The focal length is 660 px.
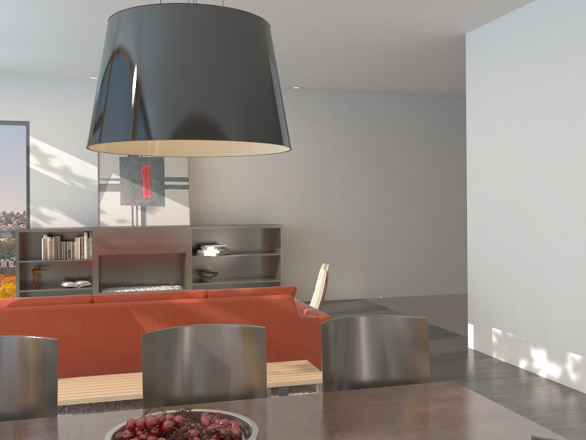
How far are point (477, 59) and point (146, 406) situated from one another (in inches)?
199

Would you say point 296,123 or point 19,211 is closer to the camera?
point 19,211

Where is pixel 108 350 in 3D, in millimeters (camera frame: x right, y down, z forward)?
(-1229, 864, 4391)

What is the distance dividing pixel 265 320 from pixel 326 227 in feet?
17.3

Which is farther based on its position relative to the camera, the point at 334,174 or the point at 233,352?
the point at 334,174

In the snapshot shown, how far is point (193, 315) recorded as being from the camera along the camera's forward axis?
177 inches

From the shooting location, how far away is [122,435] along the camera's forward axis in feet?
6.30

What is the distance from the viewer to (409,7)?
5.62m

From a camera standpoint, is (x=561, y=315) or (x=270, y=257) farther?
(x=270, y=257)

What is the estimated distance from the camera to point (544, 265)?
5.42 meters

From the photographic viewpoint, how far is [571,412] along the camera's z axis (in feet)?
14.9

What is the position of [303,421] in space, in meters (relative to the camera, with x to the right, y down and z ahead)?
(0.04, 0.68, 2.24)

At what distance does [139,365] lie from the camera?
4.47 metres

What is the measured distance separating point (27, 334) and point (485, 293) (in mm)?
4092

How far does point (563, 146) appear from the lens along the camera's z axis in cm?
516

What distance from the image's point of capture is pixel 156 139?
1.57 m

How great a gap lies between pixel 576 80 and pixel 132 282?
19.0 feet

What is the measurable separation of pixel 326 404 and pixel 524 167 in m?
3.91

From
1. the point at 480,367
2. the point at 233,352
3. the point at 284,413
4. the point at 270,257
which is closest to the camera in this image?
the point at 284,413

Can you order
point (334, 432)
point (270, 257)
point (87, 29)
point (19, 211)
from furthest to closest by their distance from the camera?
1. point (270, 257)
2. point (19, 211)
3. point (87, 29)
4. point (334, 432)

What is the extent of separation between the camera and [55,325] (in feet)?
14.0

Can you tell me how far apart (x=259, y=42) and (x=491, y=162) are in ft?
15.9

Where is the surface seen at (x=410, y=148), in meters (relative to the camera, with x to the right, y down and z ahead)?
(1.83, -1.12, 10.19)
